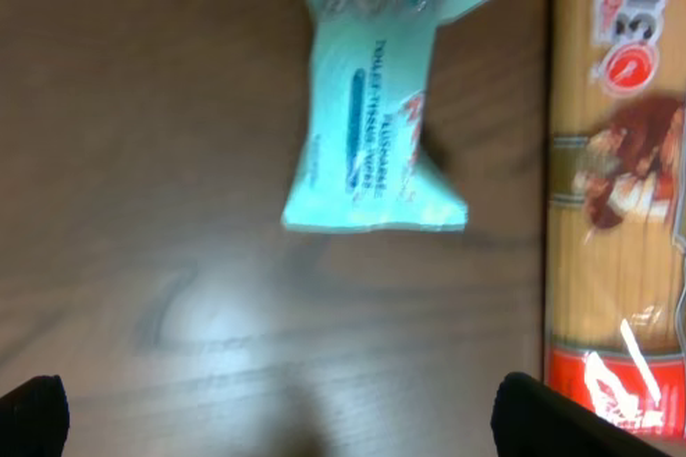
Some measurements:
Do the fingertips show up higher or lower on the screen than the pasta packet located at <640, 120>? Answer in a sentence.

The fingertips are lower in the image.

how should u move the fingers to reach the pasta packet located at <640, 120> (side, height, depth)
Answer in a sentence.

I'd say 5.9 in to the right, 1.7 in up and 4.8 in forward.

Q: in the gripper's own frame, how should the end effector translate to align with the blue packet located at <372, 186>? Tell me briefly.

Just 1.6 in to the right and 0.5 in up.

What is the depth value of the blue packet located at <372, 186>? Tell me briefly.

Roughly 8.0 in.

